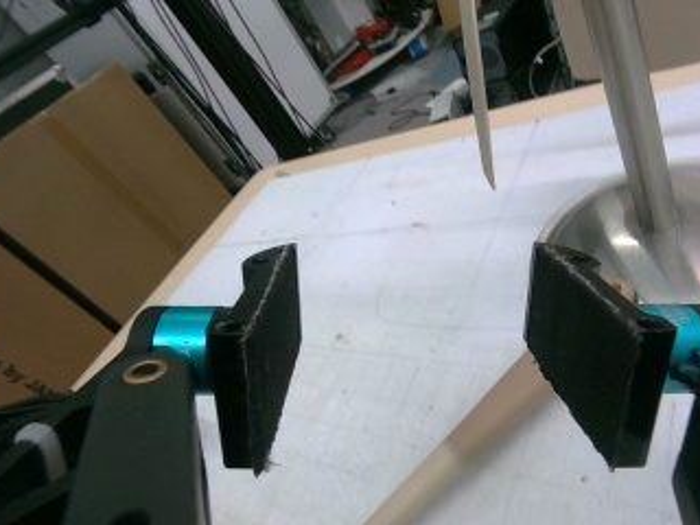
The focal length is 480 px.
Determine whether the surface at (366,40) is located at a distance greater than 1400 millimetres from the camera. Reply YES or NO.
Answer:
YES
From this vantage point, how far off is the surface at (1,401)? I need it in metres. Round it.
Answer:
~1.59 metres
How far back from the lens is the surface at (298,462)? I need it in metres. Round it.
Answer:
~0.29 metres
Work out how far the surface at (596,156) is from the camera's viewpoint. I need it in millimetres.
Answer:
~344 millimetres
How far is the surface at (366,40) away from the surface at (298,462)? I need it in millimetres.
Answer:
~2814 millimetres
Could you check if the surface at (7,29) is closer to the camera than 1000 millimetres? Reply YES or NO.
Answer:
NO
